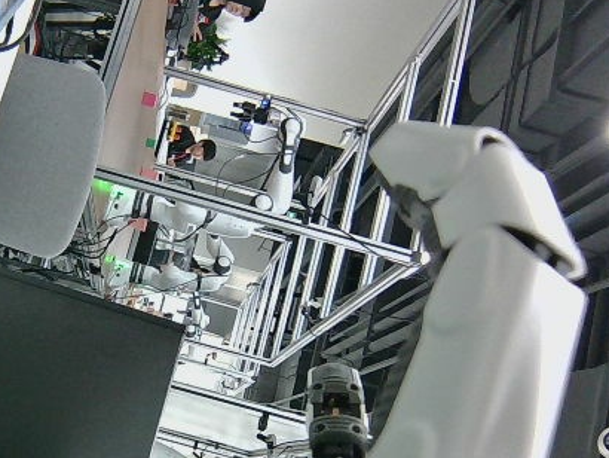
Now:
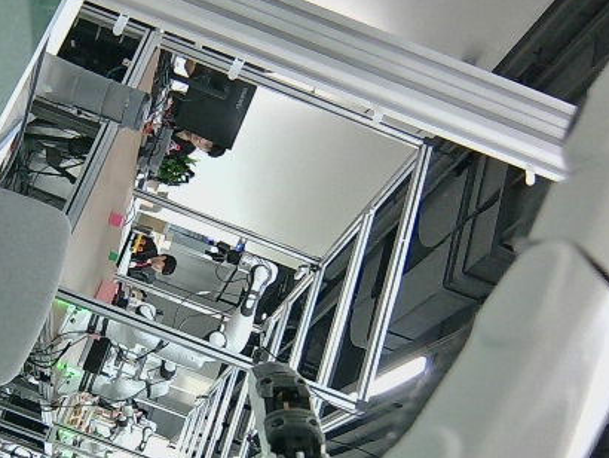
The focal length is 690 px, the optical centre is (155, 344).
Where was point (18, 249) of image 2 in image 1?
[55, 117]
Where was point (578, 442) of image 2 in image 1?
on the gripper
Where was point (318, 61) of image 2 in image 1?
out of view
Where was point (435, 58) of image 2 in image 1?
out of view
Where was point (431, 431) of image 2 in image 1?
on the gripper
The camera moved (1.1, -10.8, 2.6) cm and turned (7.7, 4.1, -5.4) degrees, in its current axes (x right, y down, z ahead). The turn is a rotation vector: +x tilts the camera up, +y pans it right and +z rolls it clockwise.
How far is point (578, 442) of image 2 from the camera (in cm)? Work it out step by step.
In image 1: it moves with the camera, so can't triangulate
Depth ~ 9.4 cm
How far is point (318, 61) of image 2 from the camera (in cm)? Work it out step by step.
In image 1: out of view, so can't triangulate
Depth ~ 57.3 cm
